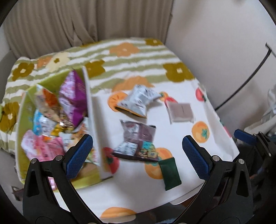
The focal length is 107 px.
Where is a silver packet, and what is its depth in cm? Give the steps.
Pixel: (138, 102)
Edge pixels: (130, 113), (148, 87)
Size in the image = sqrt((148 - 130)^2 + (113 - 87)^2) = 32 px
Actual size: about 10.0 cm
Depth = focal length * actual size / size in the image = 107 * 10.0 / 32 = 33.4 cm
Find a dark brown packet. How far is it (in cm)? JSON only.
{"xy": [138, 142], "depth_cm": 24.8}
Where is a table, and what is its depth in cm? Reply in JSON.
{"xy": [172, 134], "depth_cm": 33.8}
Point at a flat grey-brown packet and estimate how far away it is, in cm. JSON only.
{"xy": [181, 112], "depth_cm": 35.4}
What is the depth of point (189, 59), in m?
0.924
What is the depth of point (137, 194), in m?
0.225
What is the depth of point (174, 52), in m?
1.107
